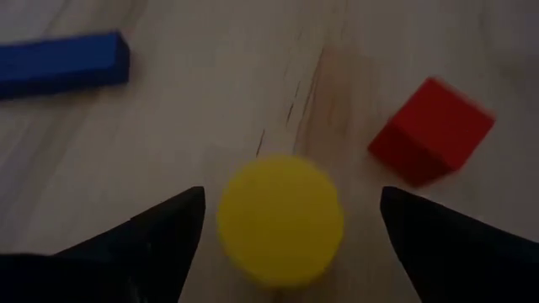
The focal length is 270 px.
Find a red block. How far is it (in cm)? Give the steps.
Pixel: (425, 143)
Edges: (400, 174), (464, 96)
Apparent size = sqrt((464 - 400)^2 + (174 - 96)^2) = 101 px
True size ≈ 4.0 cm
Distance = focal length * true size / apparent size = 270 * 4.0 / 101 = 10.7 cm
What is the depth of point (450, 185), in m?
0.125
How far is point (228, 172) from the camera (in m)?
0.129
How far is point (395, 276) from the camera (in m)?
0.112
